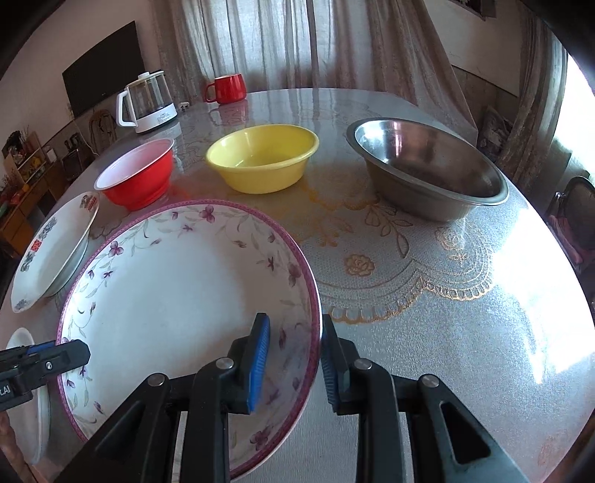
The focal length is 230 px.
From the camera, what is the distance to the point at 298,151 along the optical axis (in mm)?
231

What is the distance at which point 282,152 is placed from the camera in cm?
24.6

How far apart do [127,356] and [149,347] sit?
2.1 centimetres

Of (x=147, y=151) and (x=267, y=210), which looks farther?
(x=147, y=151)

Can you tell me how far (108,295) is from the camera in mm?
143

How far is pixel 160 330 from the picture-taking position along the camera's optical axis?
13.4 centimetres

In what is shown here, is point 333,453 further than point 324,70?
No

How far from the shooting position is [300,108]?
420mm

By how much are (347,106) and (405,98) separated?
122.4cm

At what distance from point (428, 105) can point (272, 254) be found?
175.4 centimetres

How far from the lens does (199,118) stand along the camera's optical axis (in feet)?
1.483

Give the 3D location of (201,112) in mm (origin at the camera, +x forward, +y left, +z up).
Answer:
(492, 247, 400)

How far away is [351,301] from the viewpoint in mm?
143

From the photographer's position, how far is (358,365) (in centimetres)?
7.2

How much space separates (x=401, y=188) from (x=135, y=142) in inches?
24.65

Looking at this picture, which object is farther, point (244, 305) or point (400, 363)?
point (244, 305)

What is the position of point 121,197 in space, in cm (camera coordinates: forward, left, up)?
(19.7, 19.2, 7.0)

